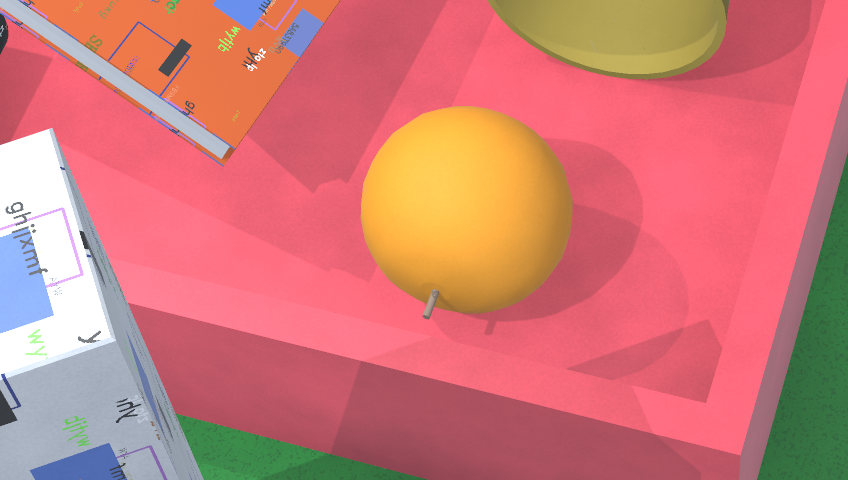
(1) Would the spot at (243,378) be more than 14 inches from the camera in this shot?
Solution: Yes
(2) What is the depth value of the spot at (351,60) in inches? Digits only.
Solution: 31
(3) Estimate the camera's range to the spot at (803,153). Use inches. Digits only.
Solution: 26
